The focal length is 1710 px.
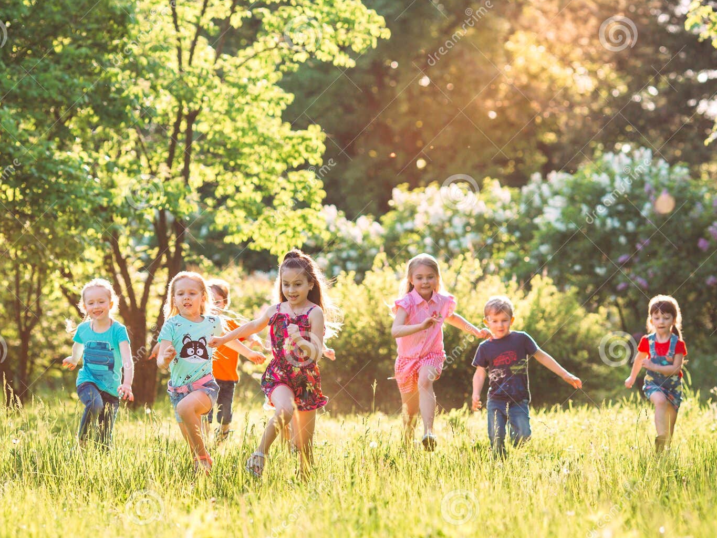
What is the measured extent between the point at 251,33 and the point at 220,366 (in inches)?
1280

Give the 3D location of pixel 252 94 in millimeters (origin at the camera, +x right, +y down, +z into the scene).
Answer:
(-1357, -2245, 22008)

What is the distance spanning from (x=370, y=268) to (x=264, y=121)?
9616mm

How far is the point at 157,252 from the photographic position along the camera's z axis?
2315 cm

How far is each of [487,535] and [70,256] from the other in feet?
37.0

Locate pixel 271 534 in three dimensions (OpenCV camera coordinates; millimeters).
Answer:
(-416, 1276, 8207)

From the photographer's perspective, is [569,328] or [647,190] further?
[647,190]

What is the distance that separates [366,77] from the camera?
51.8 m

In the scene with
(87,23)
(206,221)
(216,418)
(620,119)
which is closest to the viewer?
(216,418)

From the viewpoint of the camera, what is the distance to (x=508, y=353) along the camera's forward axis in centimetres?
1250

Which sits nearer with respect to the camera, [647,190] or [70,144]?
[70,144]

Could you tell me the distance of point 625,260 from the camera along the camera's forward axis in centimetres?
2924

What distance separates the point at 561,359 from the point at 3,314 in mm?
10625

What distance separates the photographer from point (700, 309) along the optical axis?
28685mm

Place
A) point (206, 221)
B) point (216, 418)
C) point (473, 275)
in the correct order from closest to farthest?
point (216, 418) → point (473, 275) → point (206, 221)

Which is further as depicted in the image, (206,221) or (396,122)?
(396,122)

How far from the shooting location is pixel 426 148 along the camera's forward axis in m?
52.4

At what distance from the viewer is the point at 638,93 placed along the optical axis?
4731 cm

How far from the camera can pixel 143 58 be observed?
1976cm

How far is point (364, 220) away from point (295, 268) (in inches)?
885

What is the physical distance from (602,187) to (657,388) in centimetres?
1841

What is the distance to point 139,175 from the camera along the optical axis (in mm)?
20125

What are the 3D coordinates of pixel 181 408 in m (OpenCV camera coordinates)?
(-1.13, 0.89, 10.95)
